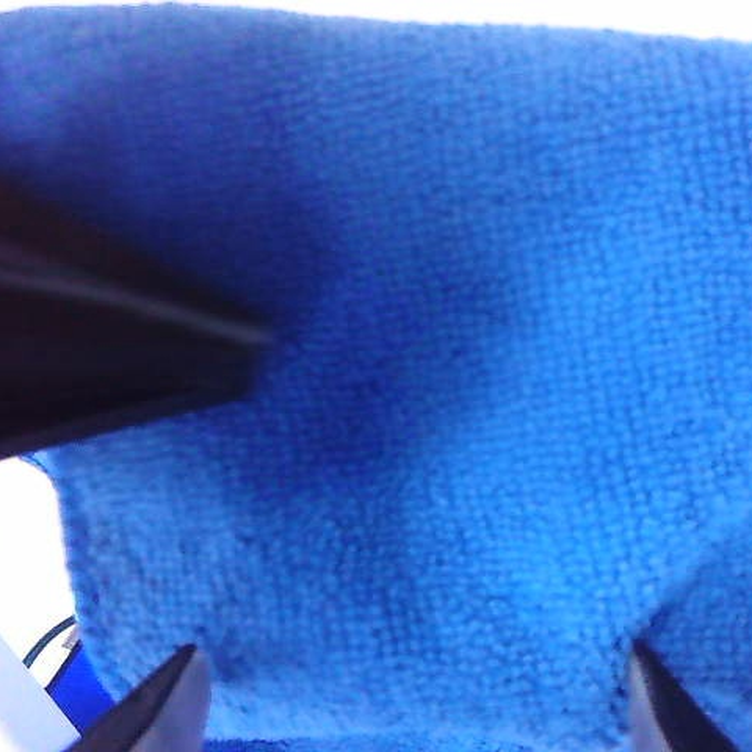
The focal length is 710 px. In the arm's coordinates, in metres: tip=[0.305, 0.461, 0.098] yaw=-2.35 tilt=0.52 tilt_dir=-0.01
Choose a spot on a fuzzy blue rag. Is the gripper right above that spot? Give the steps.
Fuzzy blue rag: at (618, 301)
Where the gripper would land: (430, 634)
Error right in the picture ≈ 0.021 m
Error up in the picture ≈ 0.047 m
Picture right, in the arm's axes = (cos(yaw), sin(yaw)) = (cos(-2.35), sin(-2.35)) = (-0.703, -0.711)
Picture up, in the arm's axes = (-sin(yaw), cos(yaw)) = (0.711, -0.703)
Move = error right × picture right + error up × picture up = 0.021 × (-0.703, -0.711) + 0.047 × (0.711, -0.703) = (0.019, -0.048) m
Goal = tip + move = (0.305, 0.461) + (0.019, -0.048) = (0.324, 0.413) m
Length of the move = √(0.019² + (-0.048)²) = 0.052 m
Lined up (within 0.02 m)? 0.052 ≥ 0.02, so no
